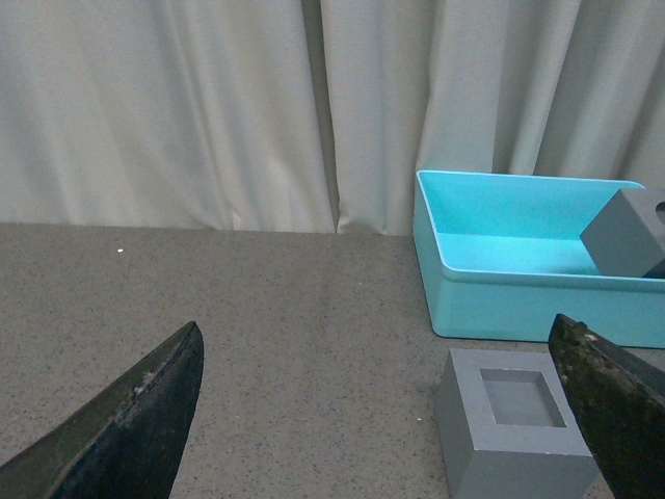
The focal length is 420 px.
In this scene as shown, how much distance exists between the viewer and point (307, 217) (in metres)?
0.635

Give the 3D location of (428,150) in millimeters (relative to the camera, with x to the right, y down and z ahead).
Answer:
(133, -146, 571)

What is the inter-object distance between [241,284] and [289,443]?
23.4cm

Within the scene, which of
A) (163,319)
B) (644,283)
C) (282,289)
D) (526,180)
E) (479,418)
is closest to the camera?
(479,418)

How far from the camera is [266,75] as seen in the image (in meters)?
0.520

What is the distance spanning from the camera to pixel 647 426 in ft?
0.237

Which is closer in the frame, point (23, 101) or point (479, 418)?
point (479, 418)

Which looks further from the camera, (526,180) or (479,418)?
(526,180)

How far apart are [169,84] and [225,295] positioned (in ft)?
0.931

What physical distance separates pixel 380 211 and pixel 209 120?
0.273 m

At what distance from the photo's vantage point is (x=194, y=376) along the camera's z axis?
0.304ft

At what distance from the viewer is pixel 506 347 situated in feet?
1.505

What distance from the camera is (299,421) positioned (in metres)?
0.375

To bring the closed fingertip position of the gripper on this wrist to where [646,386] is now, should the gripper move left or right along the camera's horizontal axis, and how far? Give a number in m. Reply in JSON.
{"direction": "right", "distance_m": 0.045}

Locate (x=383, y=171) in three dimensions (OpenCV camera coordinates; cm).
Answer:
(7.4, -12.1, 59.4)

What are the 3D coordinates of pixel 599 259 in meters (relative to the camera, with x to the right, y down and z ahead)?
(0.308, 0.004, 0.475)

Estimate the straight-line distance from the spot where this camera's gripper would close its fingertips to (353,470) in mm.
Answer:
285

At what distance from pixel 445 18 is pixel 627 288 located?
0.350m

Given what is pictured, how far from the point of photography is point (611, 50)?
510 millimetres

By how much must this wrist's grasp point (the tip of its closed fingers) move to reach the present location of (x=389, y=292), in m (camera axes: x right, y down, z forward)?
(0.063, 0.029, 0.431)

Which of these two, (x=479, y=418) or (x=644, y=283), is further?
(x=644, y=283)

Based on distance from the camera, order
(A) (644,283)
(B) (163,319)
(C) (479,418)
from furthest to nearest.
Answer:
(B) (163,319) → (A) (644,283) → (C) (479,418)

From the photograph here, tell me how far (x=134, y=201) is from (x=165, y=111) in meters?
0.153

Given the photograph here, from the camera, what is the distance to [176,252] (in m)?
0.594

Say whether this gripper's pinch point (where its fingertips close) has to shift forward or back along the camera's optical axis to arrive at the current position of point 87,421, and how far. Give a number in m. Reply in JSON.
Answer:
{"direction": "back", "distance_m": 0.035}

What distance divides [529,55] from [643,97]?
18.6cm

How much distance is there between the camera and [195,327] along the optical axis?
0.096 metres
